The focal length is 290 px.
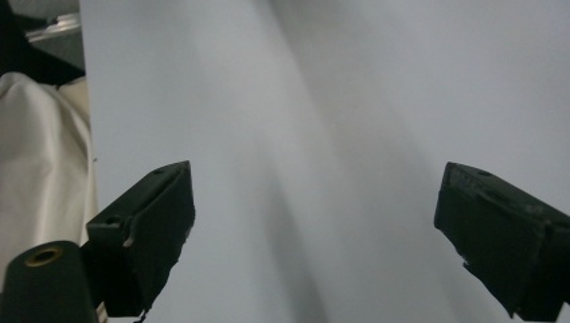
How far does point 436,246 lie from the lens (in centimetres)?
18.2

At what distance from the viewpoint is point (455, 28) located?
0.256 m

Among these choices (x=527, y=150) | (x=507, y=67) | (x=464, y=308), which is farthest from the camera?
(x=507, y=67)

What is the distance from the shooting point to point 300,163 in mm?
207

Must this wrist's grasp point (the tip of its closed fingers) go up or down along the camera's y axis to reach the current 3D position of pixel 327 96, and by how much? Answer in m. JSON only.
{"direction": "up", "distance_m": 0.057}

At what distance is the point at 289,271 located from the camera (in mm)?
179

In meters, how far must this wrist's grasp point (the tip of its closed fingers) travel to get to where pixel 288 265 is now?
0.089

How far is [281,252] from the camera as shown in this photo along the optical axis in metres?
0.183

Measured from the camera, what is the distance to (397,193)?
0.645 feet

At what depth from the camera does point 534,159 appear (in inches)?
8.05

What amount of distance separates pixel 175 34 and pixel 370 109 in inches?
7.25

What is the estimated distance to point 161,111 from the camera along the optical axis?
229 mm

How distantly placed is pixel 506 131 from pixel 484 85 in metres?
0.042

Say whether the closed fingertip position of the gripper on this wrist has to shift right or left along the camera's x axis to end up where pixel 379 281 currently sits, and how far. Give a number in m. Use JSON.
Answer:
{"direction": "right", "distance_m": 0.048}

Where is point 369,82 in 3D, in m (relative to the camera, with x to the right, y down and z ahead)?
(0.068, -0.063, 0.234)

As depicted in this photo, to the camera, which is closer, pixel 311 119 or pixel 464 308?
pixel 464 308

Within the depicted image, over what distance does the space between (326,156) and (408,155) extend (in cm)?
5.8

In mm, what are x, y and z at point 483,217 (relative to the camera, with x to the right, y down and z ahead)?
(51, 14, 75)

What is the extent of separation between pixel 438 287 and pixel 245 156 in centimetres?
14.8

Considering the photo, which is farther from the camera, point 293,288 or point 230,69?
point 230,69

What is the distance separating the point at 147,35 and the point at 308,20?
0.481ft

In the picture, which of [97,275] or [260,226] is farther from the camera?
[260,226]

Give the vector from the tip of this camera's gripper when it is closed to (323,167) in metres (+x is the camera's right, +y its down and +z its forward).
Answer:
(0.018, -0.002, 0.093)

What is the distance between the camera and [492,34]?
253mm

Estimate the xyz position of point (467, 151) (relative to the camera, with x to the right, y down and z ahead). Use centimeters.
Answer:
(13.1, -0.7, 20.8)

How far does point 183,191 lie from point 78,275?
0.116 ft

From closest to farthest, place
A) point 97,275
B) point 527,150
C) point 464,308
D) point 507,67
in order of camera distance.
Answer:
point 97,275 < point 464,308 < point 527,150 < point 507,67
